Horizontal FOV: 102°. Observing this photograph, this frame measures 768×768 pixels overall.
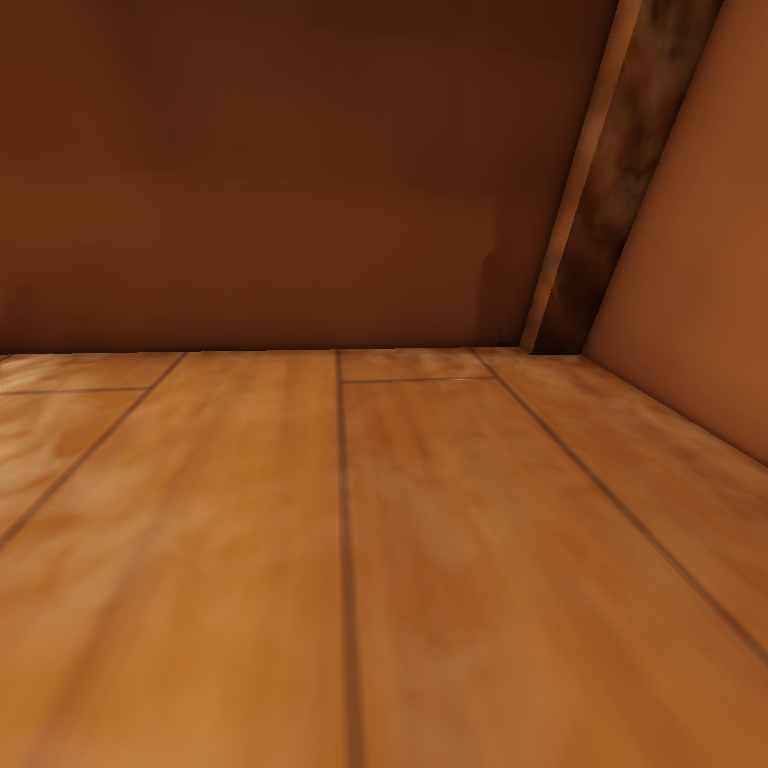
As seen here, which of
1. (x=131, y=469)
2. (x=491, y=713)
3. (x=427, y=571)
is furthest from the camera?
(x=131, y=469)

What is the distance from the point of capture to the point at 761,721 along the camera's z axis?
7.8cm

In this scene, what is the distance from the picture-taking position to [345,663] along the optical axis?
84mm

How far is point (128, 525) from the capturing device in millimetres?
116

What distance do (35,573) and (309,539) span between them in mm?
87

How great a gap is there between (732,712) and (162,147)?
1.097ft

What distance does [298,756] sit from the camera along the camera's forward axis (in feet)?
0.228

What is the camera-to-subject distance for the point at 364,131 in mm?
194

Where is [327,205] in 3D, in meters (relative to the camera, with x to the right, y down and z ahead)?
(-0.039, -0.123, 0.211)

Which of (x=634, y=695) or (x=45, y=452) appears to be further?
(x=45, y=452)

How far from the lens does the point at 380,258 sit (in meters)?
0.233

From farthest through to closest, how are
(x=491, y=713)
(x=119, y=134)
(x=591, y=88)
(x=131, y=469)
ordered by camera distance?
(x=591, y=88), (x=119, y=134), (x=131, y=469), (x=491, y=713)

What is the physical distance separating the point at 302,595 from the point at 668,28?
1.110ft

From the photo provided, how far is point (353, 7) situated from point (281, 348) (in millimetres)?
209

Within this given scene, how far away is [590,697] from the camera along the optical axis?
8.0 cm

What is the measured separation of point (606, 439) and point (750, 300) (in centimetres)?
10.5

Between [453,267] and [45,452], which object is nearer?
[45,452]

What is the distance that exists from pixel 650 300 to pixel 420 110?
0.202m

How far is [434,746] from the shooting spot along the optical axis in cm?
7.2

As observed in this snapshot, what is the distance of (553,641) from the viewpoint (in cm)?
9.1

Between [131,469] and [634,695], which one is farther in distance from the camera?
[131,469]

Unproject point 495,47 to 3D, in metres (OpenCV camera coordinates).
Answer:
(0.067, -0.201, 0.183)

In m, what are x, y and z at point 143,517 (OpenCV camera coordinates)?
(-0.093, 0.052, 0.119)
